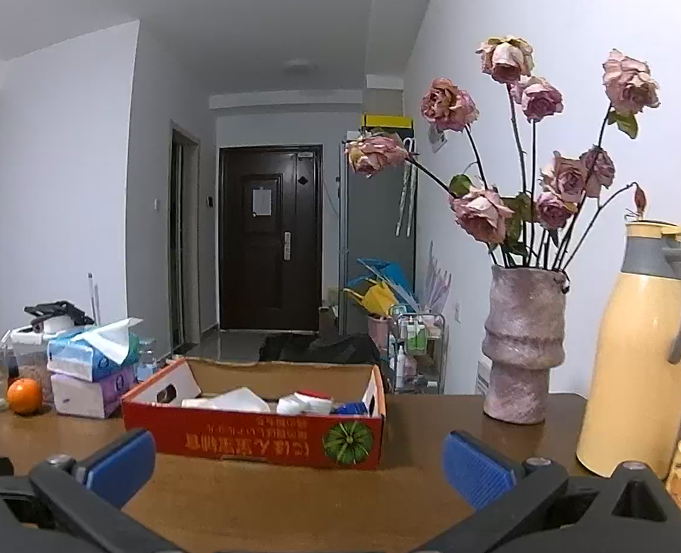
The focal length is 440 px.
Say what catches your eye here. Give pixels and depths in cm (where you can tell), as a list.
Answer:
- pink vase [526, 345]: 60.9 cm
- box [257, 437]: 48.8 cm
- blue cap [350, 408]
- cream flask [638, 351]: 42.4 cm

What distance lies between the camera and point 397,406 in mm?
710

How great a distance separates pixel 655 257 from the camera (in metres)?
0.428

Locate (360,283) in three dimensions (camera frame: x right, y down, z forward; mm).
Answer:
(139, 50, 3061)

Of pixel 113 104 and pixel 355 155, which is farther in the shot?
pixel 113 104

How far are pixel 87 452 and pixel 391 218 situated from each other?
2916 millimetres

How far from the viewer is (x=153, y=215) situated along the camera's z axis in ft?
10.615

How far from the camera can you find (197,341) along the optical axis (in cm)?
411.9

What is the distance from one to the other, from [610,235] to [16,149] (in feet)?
11.984

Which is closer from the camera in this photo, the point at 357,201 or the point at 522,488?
the point at 522,488

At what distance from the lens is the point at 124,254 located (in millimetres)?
2739

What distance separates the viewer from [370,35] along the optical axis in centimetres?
296.6

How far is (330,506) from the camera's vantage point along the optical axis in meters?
0.406

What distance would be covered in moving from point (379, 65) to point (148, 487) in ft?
12.337

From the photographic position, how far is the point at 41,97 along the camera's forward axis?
2.626m

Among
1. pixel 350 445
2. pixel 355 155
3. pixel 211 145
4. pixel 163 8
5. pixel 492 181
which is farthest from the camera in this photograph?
pixel 211 145

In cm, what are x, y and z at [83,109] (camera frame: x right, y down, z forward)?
(-180.1, -127.2, 264.7)

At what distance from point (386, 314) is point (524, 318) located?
6.853 ft
